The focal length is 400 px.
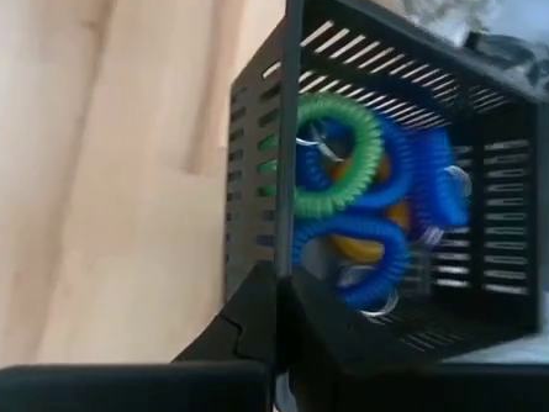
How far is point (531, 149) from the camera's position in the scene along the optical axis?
0.20 metres

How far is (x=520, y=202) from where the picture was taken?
0.20 metres

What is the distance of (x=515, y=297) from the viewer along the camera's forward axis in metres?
0.20

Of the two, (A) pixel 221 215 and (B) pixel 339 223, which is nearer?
(B) pixel 339 223

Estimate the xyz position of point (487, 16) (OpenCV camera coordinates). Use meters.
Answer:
(0.200, -0.179, 0.395)

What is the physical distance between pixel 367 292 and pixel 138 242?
15.6 centimetres

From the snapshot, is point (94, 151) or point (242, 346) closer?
point (242, 346)

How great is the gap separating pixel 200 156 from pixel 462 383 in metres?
0.27

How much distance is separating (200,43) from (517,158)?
0.21 meters

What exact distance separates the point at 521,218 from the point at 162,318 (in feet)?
0.73

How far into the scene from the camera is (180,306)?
28.2cm

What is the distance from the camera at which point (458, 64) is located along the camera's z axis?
168 mm

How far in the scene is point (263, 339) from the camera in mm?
66

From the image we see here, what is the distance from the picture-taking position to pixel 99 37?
0.806 feet

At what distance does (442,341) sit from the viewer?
0.576ft

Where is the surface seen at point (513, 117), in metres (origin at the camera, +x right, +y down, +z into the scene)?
(0.116, -0.043, 0.205)

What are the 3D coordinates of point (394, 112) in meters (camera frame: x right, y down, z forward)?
(0.059, -0.047, 0.207)

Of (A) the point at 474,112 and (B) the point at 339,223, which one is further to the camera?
(A) the point at 474,112

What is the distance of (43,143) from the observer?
22.8 centimetres

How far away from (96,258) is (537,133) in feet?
0.82

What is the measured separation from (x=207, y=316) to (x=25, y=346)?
121 millimetres

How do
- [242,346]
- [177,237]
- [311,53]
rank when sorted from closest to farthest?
[242,346]
[311,53]
[177,237]

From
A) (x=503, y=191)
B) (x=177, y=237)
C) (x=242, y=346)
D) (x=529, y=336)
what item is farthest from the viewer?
(x=177, y=237)
